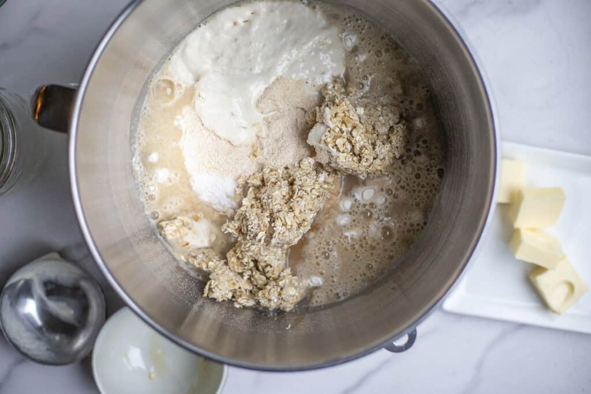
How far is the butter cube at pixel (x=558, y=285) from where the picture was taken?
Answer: ~39.4 centimetres
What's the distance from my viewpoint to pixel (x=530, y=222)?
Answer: ~38.6 centimetres
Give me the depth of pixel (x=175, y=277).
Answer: ~37.1 centimetres
